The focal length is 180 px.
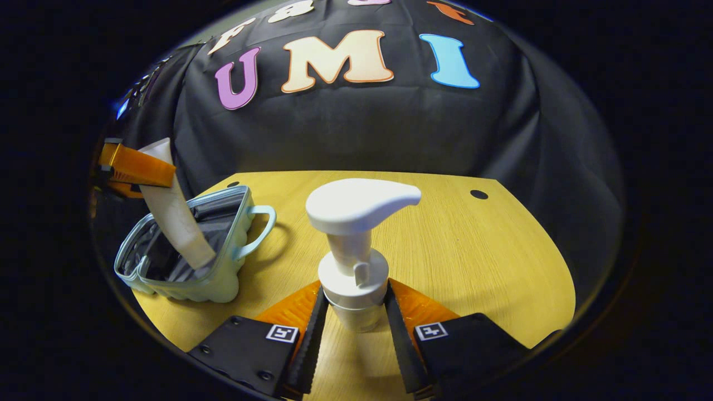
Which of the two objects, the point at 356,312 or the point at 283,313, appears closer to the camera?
the point at 283,313

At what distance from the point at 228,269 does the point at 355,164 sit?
491mm

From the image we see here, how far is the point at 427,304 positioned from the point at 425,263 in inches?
6.42

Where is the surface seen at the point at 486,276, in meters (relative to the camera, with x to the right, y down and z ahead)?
(0.198, 0.124, 0.199)

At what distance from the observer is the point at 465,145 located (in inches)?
18.42

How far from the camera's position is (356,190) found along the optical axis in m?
0.081

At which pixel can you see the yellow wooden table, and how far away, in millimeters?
(473, 250), 249 millimeters

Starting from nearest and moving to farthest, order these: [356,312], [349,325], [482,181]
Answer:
[356,312]
[349,325]
[482,181]

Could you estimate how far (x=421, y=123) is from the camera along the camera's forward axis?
456 millimetres

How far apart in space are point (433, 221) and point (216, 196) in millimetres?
496

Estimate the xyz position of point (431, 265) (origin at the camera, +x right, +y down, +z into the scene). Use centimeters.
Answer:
(11.2, 10.3, 23.9)

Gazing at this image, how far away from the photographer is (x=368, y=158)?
550mm

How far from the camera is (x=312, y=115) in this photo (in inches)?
19.11

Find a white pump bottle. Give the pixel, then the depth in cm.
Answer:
(353, 268), 8.6 cm

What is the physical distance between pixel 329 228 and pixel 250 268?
0.265 m

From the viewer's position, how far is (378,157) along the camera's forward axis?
542mm

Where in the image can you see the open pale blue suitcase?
(212,278)

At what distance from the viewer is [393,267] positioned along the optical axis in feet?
0.799

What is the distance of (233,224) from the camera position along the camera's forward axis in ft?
0.769
